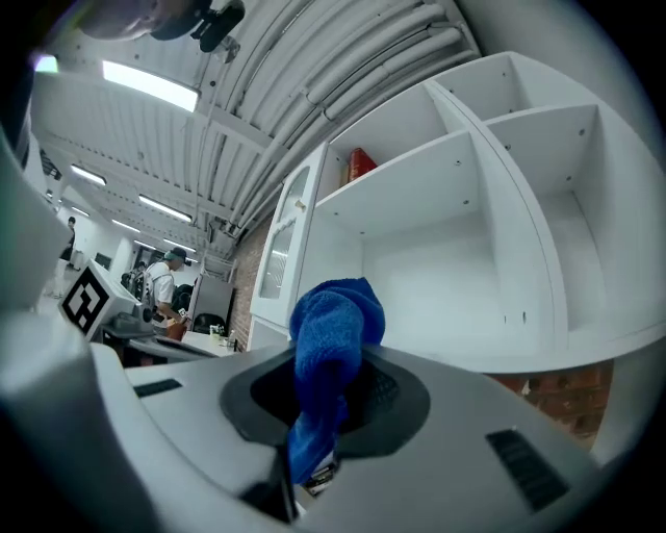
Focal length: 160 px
Please tell me the depth of the spot at (241,308) as seen from the camera.
a: 174.5 cm
b: 289.1 cm
c: 105.3 cm
d: 63.5 cm
a
Next: the spot at (222,248) or the cloth located at (329,359), which is closer to the camera?
a: the spot at (222,248)
b: the cloth located at (329,359)
b
Which one is more distant from the lens: the spot at (456,250) or the spot at (342,355)?
a: the spot at (456,250)
b: the spot at (342,355)
a
What distance separates the cloth located at (329,359) from the spot at (456,250)?
a: 196.6 cm
b: 20.0 cm
c: 91.7 cm
d: 42.8 cm
d
Which of the spot at (432,209) and the spot at (323,133) is at the greater distance from the camera?
a: the spot at (323,133)
b: the spot at (432,209)
a
Estimate how far from the lens the spot at (325,328) is.
a: 4.0 cm
b: 1.0 cm
c: 7.8 cm
d: 2.0 cm
c
